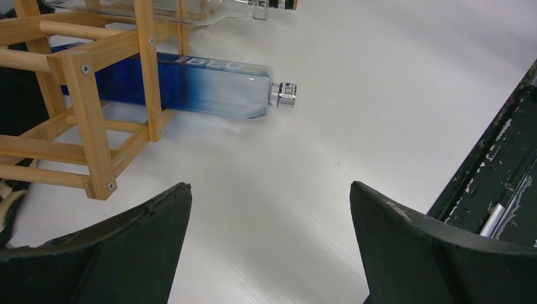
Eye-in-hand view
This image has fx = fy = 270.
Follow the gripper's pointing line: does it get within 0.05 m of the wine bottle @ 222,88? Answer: no
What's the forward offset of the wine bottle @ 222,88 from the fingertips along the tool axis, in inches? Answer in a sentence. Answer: Depth-wise, along the approach, the wine bottle @ 222,88 lies in front of the fingers by 7.8 in.
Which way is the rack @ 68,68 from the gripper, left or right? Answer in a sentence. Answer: The side of the gripper that the rack @ 68,68 is on is the left.
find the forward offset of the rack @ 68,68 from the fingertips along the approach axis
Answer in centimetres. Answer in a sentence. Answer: The along-axis distance from the fingertips to the rack @ 68,68 works out to 8.4 cm.
